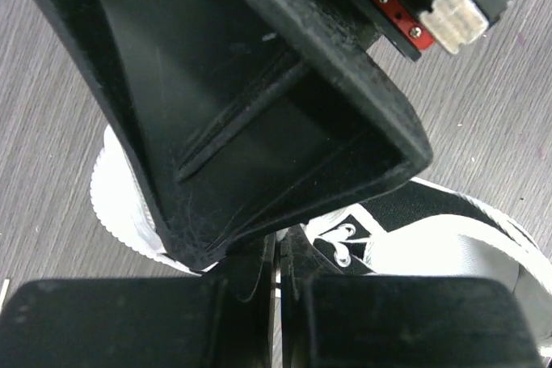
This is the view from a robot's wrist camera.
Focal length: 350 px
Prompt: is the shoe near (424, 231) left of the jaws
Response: no

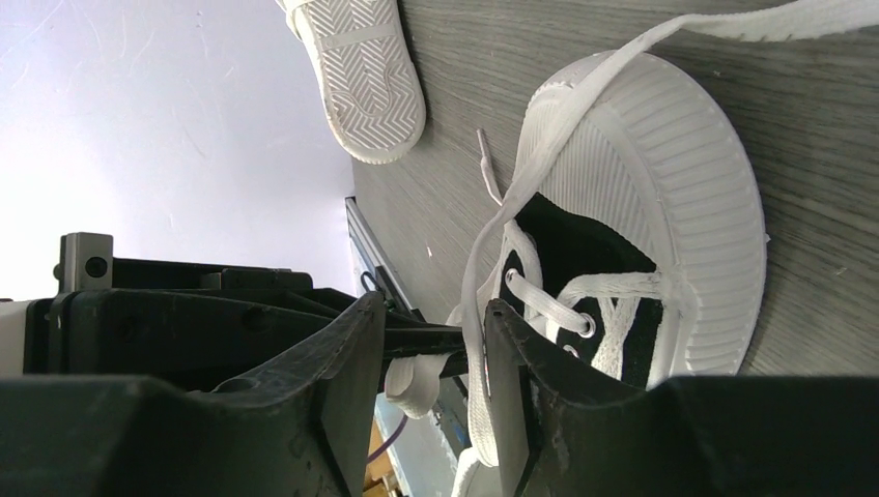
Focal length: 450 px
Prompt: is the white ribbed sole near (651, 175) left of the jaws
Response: no

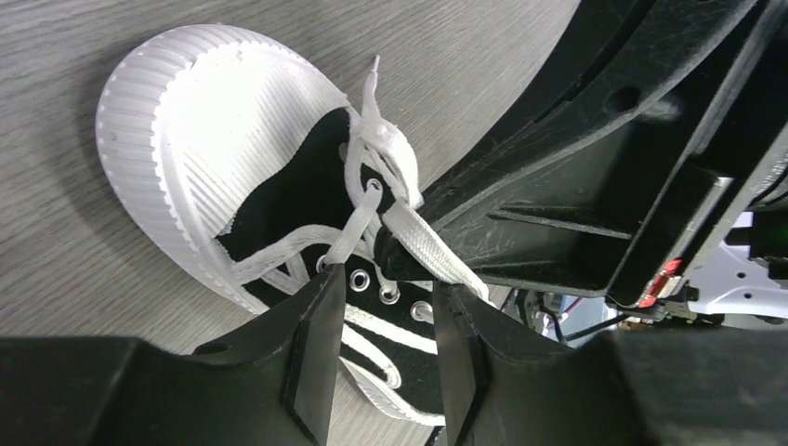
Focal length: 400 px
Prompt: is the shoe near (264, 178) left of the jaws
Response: yes

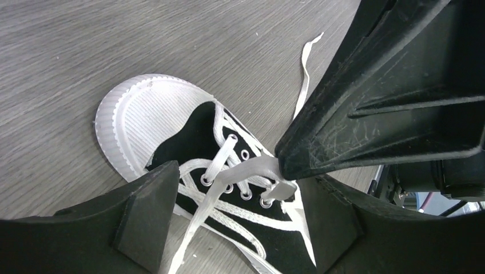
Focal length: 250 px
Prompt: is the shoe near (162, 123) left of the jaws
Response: yes

